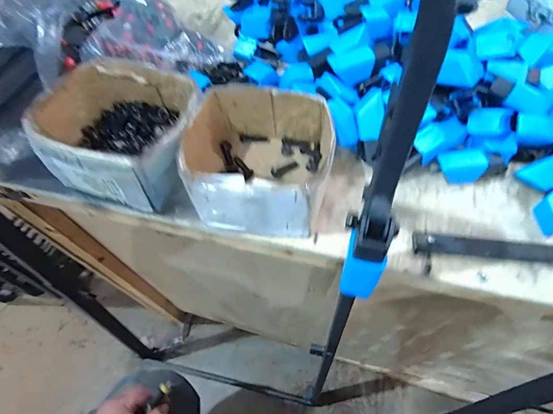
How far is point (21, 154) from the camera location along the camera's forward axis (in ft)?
1.529

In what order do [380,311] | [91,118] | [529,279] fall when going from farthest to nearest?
[380,311] → [91,118] → [529,279]

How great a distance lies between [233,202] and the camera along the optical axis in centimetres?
33.9

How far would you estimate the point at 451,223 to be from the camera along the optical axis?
0.375m

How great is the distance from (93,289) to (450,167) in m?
1.144

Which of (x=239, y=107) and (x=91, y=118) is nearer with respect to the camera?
(x=239, y=107)

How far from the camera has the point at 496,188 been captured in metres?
0.398

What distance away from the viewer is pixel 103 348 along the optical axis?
1.107 meters

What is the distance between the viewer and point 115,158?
341 mm

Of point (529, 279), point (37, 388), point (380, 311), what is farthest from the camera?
point (37, 388)

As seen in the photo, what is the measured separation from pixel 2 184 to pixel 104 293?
81.4 cm

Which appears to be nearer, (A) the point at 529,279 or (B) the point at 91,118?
(A) the point at 529,279

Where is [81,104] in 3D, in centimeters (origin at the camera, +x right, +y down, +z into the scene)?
(-23.6, -12.5, 44.7)

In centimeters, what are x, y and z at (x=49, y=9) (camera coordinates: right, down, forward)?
(-30.6, -27.0, 50.2)

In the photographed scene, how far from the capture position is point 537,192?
1.276 feet

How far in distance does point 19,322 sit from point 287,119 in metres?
1.173

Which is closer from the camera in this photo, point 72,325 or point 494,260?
point 494,260

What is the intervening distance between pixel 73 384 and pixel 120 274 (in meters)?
0.585

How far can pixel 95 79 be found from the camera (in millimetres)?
442

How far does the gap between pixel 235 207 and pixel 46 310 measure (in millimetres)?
1091

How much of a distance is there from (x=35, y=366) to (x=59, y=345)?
0.080m

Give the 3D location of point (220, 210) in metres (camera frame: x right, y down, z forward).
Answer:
(-0.054, 0.003, 0.357)

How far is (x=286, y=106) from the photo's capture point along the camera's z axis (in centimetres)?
39.5
